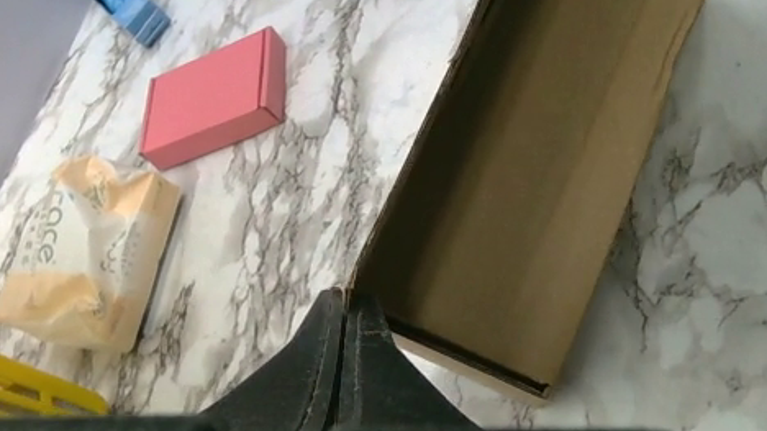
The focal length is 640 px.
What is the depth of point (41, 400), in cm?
40.4
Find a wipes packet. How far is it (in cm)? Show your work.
Location: (81, 279)
Edges: (59, 343), (116, 167)
Apparent span = √((116 − 59)² + (343 − 167)²) = 185 px
Actual span ≈ 13.4 cm
Distance = focal length × actual span / apparent span = 640 × 13.4 / 185 = 46.4 cm
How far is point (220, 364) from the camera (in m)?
0.44
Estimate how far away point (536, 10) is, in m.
0.18
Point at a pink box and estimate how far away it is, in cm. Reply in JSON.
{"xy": [215, 102], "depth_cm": 50.8}
